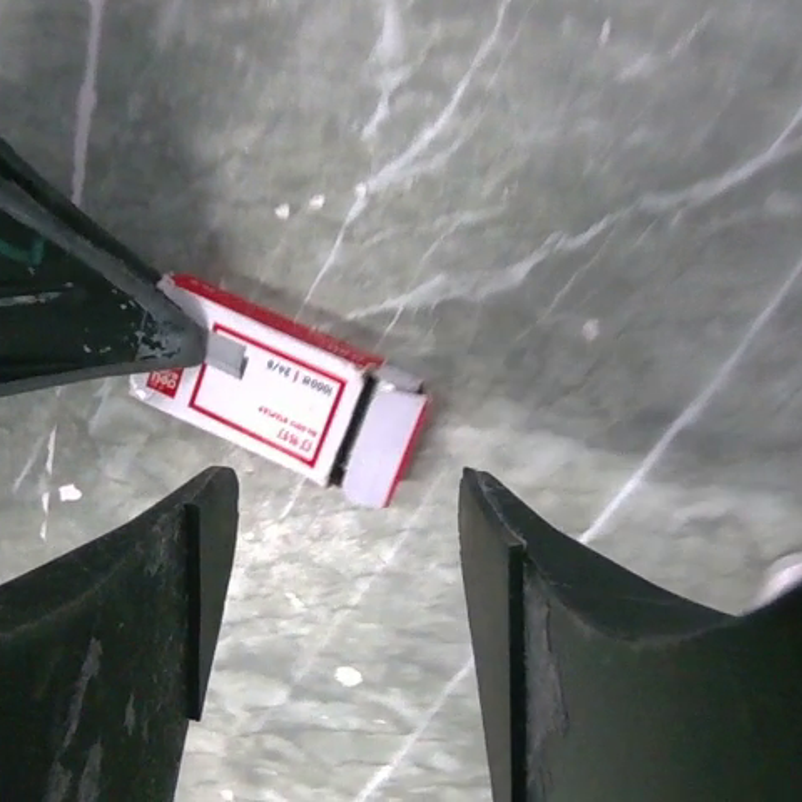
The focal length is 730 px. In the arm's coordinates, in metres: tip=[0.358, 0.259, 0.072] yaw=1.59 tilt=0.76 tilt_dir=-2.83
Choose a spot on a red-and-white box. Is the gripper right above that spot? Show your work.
Red-and-white box: at (306, 400)
Where the gripper would land: (407, 437)
Offset right in the picture ~ -0.028 m
Offset up in the picture ~ 0.011 m
Picture right, in the arm's axes = (cos(yaw), sin(yaw)) = (cos(1.59), sin(1.59)) = (-0.019, 1.000)
Picture up, in the arm's axes = (-sin(yaw), cos(yaw)) = (-1.000, -0.019)
Move = offset right * picture right + offset up * picture up = -0.028 * (-0.019, 1.000) + 0.011 * (-1.000, -0.019) = (-0.010, -0.028) m
New position = tip + move = (0.358, 0.259) + (-0.010, -0.028) = (0.348, 0.231) m
Length of the move = sqrt((-0.010)**2 + (-0.028)**2) = 0.030 m
Lined up (within 0.02 m)? 0.030 >= 0.02, so no
